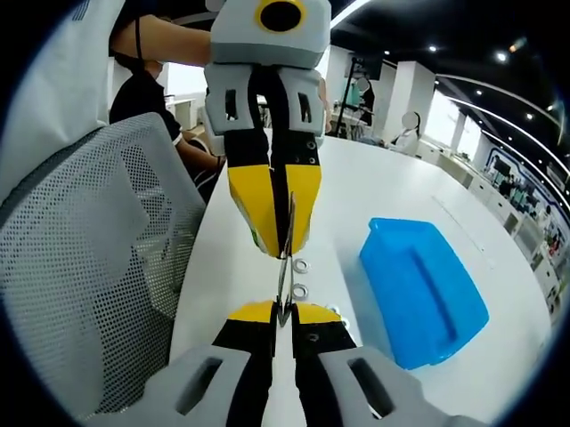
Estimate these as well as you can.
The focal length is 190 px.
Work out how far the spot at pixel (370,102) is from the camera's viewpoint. 74.5 inches.
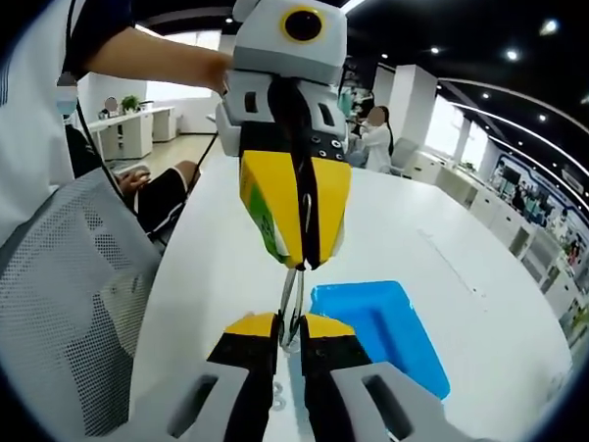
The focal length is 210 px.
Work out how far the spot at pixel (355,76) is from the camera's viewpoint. 60.9 inches.
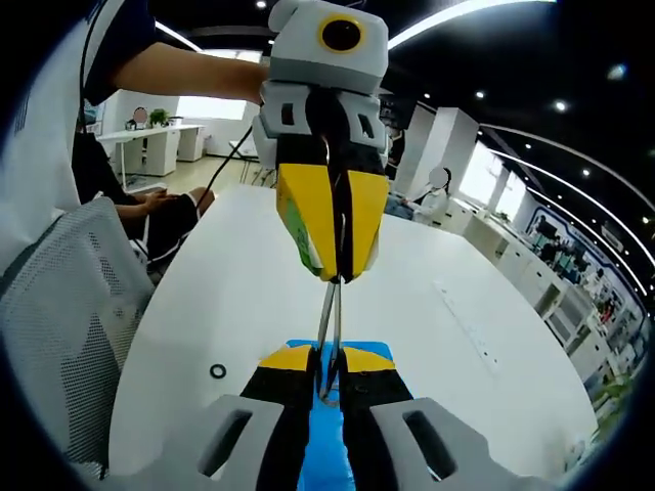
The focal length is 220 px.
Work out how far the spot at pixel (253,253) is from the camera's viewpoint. 15.8 inches.
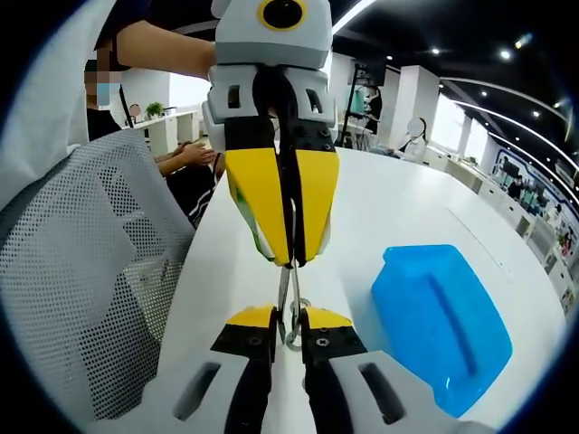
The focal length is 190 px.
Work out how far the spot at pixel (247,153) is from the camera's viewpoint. 2.9 inches.
